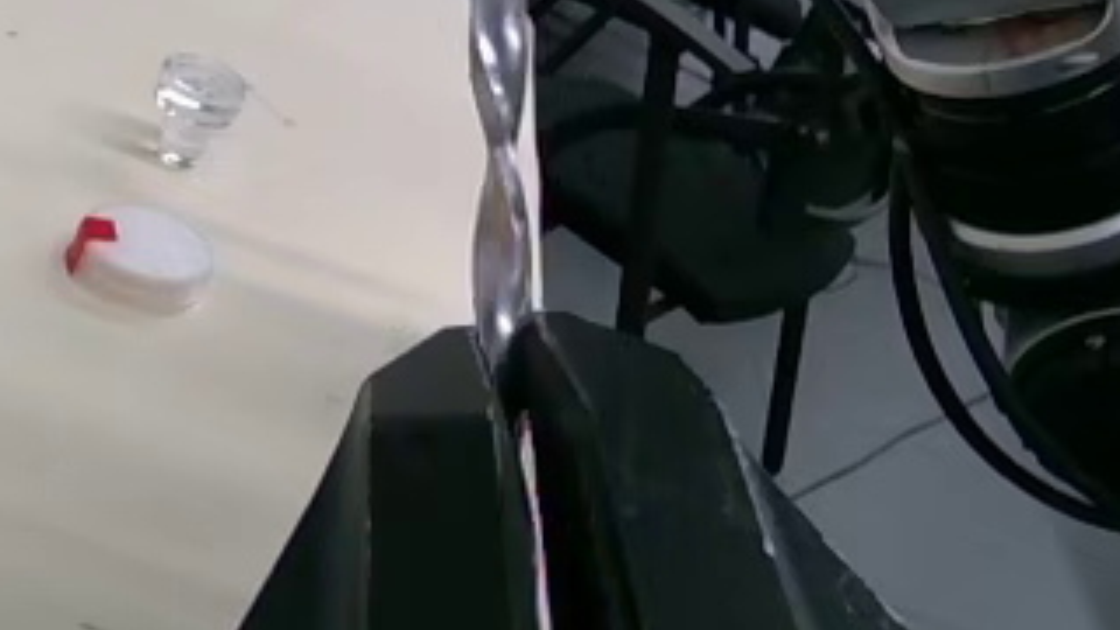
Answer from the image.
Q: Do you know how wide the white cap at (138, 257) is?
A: 3.8 centimeters
